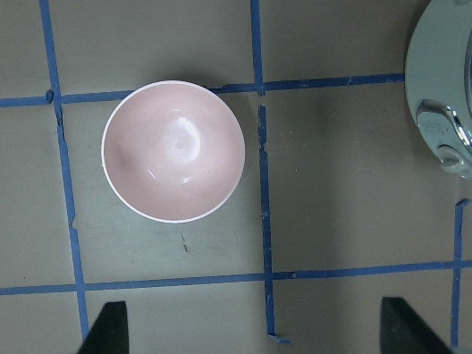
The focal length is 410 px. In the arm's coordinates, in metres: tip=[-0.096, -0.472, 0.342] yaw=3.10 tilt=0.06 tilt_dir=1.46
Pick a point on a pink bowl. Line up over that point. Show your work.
Pink bowl: at (173, 140)
Spot straight below the gripper: (231, 170)
Gap right in the picture ≈ -0.066 m
Gap up in the picture ≈ 0.029 m
Picture right, in the arm's axes = (cos(yaw), sin(yaw)) = (cos(3.10), sin(3.10)) = (-0.999, 0.042)
Picture up, in the arm's axes = (-sin(yaw), cos(yaw)) = (-0.042, -0.999)
Move = gap right × picture right + gap up × picture up = -0.066 × (-0.999, 0.042) + 0.029 × (-0.042, -0.999) = (0.065, -0.032) m
Target = tip + move = (-0.096, -0.472) + (0.065, -0.032) = (-0.031, -0.504) m
Distance to move = √(0.065² + (-0.032)²) = 0.072 m
Lined up already (within 0.02 m)? 0.072 ≥ 0.02, so no
